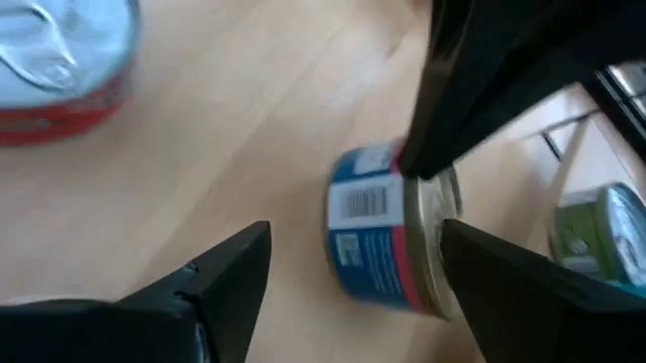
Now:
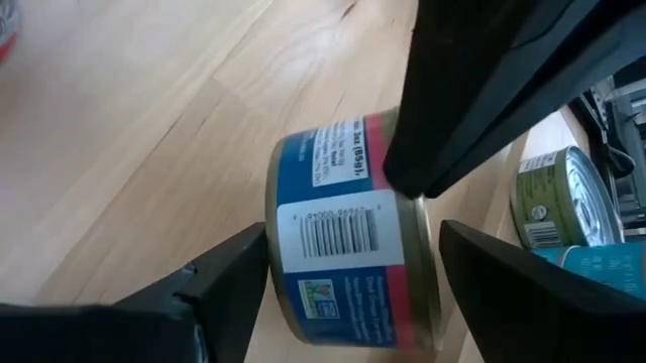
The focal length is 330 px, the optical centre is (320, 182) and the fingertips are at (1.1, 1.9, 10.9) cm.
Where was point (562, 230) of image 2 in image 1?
[603, 265]
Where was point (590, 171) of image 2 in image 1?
[640, 210]
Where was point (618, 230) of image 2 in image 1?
out of view
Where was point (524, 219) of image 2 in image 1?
[563, 252]
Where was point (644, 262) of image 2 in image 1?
out of view
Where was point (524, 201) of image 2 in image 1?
[563, 234]
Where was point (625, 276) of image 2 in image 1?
out of view
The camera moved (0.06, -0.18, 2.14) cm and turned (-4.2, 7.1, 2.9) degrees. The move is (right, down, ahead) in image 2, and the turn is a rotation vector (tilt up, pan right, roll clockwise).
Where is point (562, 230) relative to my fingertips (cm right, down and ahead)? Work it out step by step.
Match in image 1: (603, 265)
Lens distortion: small
Without the rotation = (603, 265) rotated by (4.2, -7.1, -2.9) degrees = (538, 222)
Disparity in x = 538 - 562 = -24 px
Pixels from centre = 538 - 320 = 218 px
Depth = (focal length * move right - pixels from centre * move ahead) / disparity = (330 * 0.06 - 218 * 2.14) / (-24) = (19.8 - 466.52) / (-24) = -446.72 / (-24) = 18.6 cm
Right of the camera ≈ 13.8 cm
Down from the camera ≈ 2.8 cm
Offset = (right, down, depth) - fingertips = (13.8, 2.8, 18.6) - (1.1, 1.9, 10.9) = (12.7, 0.9, 7.7) cm
Is that point where the fingertips would close? no
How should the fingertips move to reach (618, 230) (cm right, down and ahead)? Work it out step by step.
Match in image 1: out of view, so can't triangulate
Depth by eye ≈ 22.6 cm
Right of the camera ≈ 20.7 cm
Down from the camera ≈ 3.3 cm
Offset = (right, down, depth) - fingertips = (20.7, 3.3, 22.6) - (1.1, 1.9, 10.9) = (19.6, 1.4, 11.7) cm
Is that point where the fingertips would close? no
